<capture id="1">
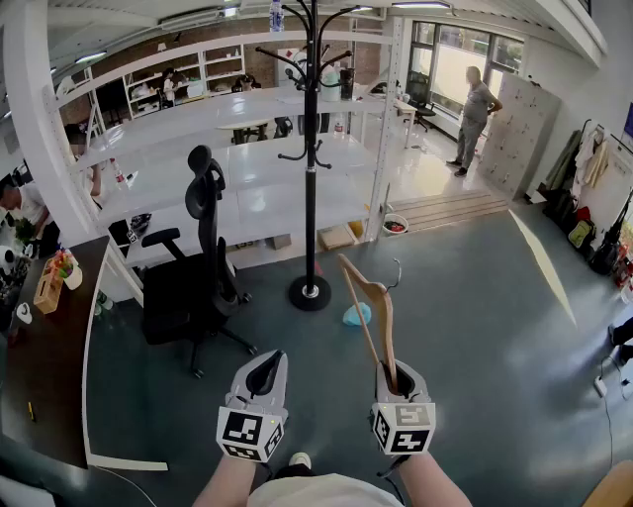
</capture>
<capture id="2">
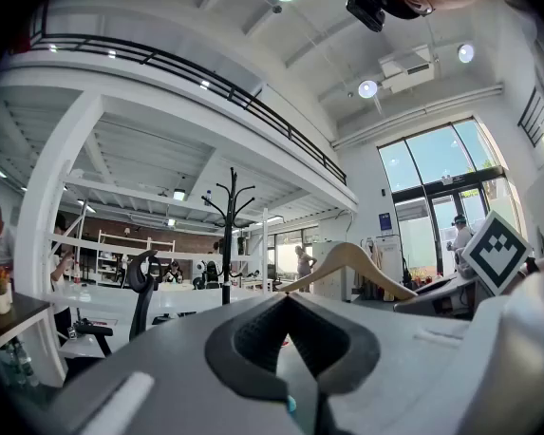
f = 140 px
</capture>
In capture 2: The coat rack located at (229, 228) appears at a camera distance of 2.9 feet.
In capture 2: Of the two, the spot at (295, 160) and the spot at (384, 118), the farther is the spot at (384, 118).
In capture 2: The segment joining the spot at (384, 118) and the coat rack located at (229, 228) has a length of 16.4 feet.
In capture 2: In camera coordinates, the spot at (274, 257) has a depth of 19.0 feet.
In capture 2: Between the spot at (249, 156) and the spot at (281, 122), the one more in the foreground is the spot at (249, 156).
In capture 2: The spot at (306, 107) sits 10.6 feet from the camera.
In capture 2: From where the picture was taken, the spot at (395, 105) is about 8.7 feet away.
